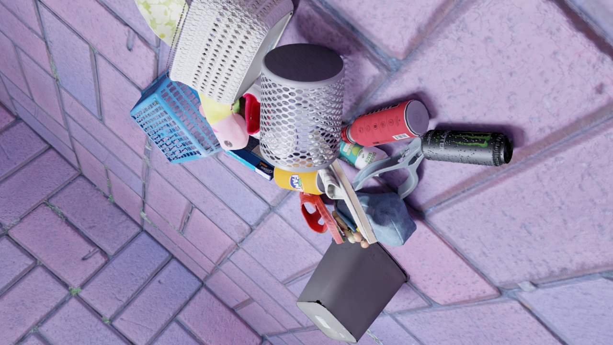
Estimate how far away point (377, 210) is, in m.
0.913
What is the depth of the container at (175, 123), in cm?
124.3
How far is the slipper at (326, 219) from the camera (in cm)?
105.3
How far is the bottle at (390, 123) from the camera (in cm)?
79.1
